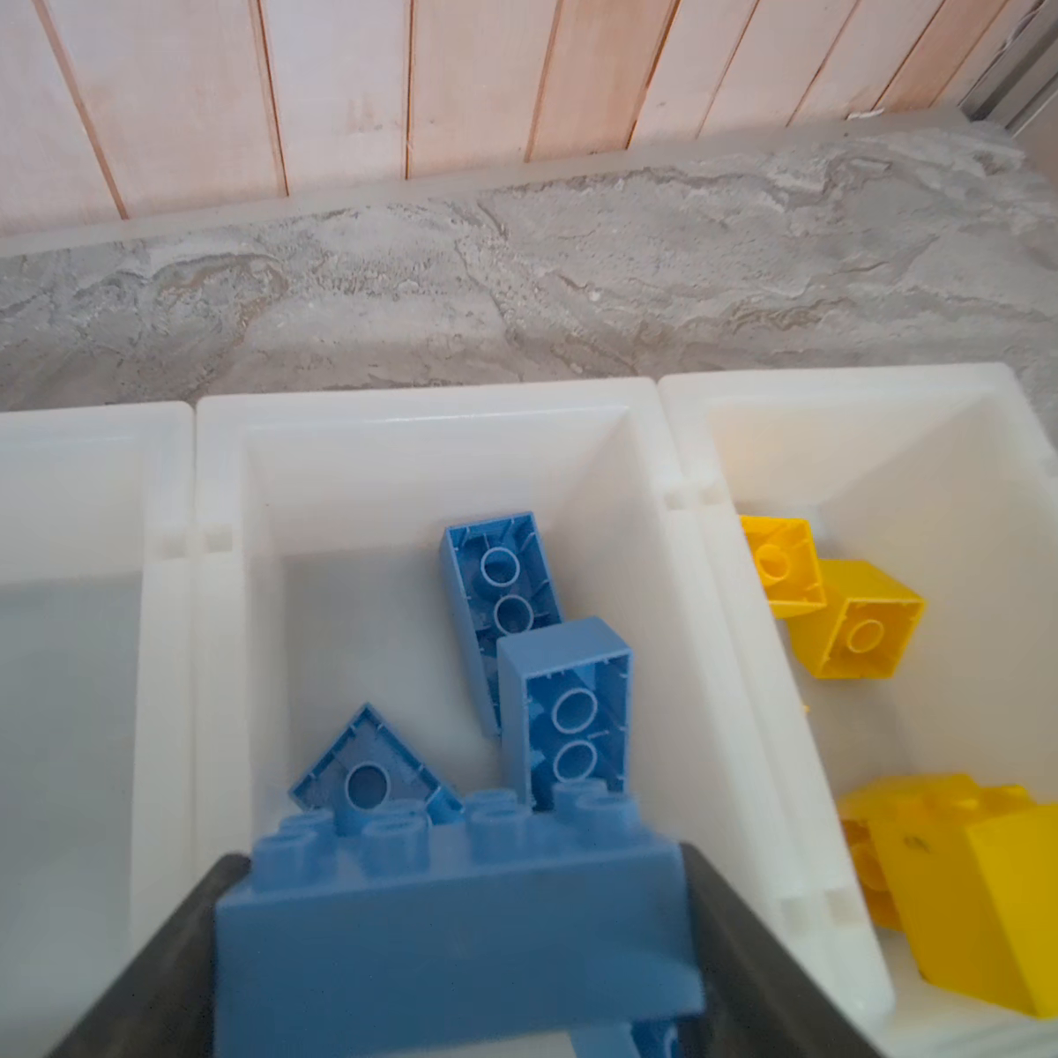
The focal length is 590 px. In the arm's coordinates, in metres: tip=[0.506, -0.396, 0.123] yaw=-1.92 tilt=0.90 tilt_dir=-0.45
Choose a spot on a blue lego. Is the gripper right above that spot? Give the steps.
Blue lego: at (456, 924)
Where the gripper would land: (451, 890)
Offset right in the image ≈ -0.002 m
Offset up in the image ≈ -0.002 m
Image right, in the arm's axes = (cos(yaw), sin(yaw)) = (cos(-1.92), sin(-1.92)) = (-0.342, -0.940)
Image up, in the arm's axes = (-sin(yaw), cos(yaw)) = (0.940, -0.342)
Move = offset right × image right + offset up × image up = -0.002 × (-0.342, -0.940) + (-0.002) × (0.940, -0.342) = (-0.001, 0.003) m
Target = tip + move = (0.506, -0.396) + (-0.001, 0.003) = (0.505, -0.393) m
Length of the move = √((-0.001)² + 0.003²) = 0.003 m
Lined up (within 0.02 m)? 0.003 < 0.02, so yes
